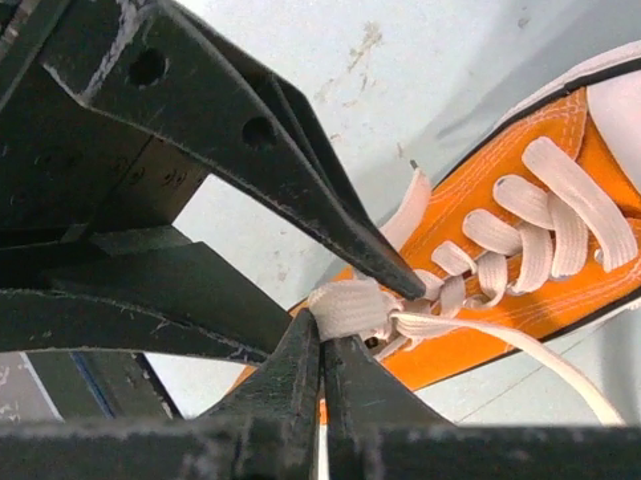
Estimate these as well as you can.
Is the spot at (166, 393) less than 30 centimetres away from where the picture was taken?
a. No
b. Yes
a

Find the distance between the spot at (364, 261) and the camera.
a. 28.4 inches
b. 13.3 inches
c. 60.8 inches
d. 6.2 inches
d

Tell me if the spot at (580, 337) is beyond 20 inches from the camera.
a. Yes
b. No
b

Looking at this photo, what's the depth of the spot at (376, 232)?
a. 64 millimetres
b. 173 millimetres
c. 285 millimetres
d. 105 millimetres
b

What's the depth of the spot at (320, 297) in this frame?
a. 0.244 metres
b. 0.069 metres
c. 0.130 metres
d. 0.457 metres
c

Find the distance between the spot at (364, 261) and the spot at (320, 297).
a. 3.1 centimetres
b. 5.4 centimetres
a

